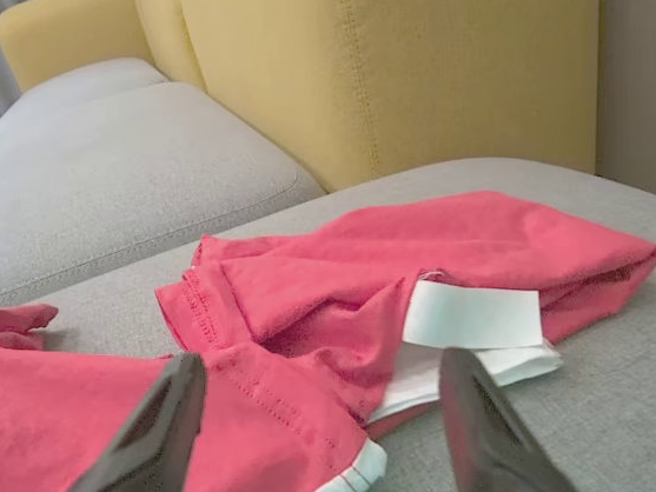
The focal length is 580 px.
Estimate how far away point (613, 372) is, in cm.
23.3
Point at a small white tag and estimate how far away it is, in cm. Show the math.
Position in the image: (478, 319)
Opposite edges: (407, 311), (541, 324)
Size in the image = sqrt((541 - 407)**2 + (324 - 311)**2) = 135 px
True size ~ 5.6 cm
Depth = focal length * true size / size in the image = 580 * 5.6 / 135 = 24.1 cm
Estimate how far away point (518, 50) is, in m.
0.587
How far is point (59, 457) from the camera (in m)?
0.214
